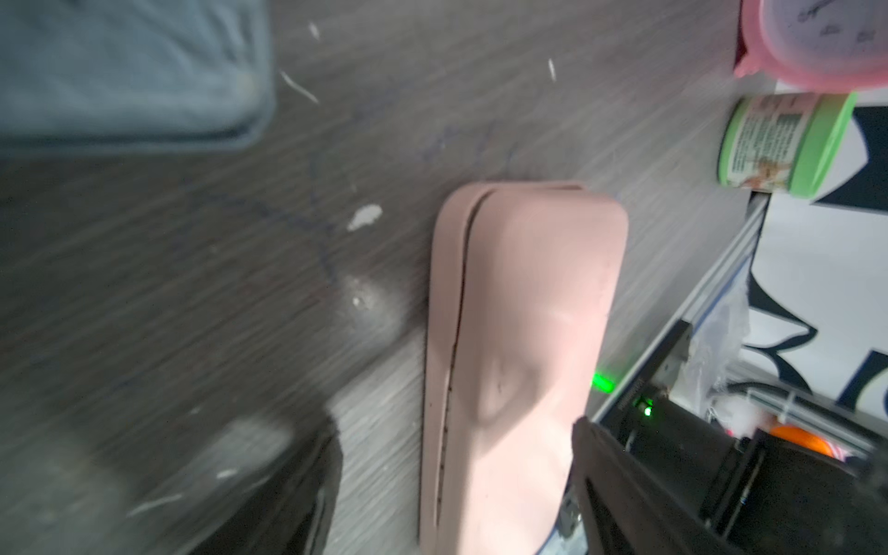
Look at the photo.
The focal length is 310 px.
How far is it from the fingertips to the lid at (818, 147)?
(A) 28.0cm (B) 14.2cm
A
